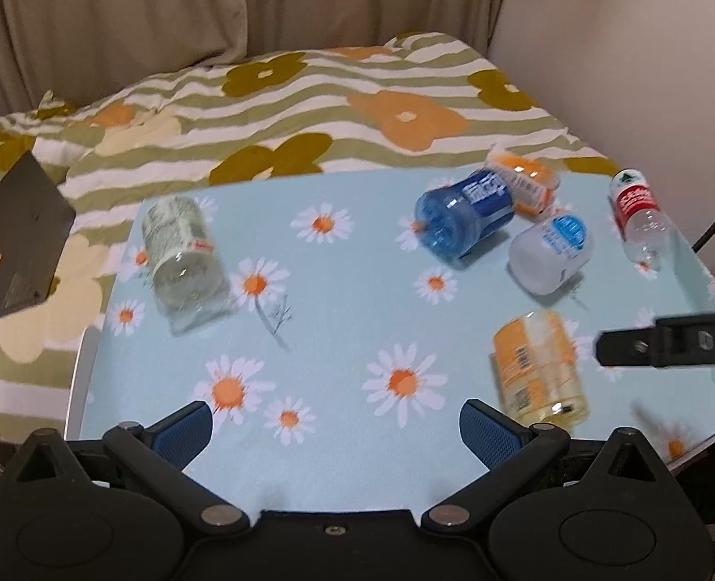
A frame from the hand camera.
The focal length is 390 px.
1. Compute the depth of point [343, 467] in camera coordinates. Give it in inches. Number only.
9.6
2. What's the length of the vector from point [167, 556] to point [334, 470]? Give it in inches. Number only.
8.5
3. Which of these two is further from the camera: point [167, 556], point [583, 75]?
point [583, 75]
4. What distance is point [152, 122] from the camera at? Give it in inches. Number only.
33.5
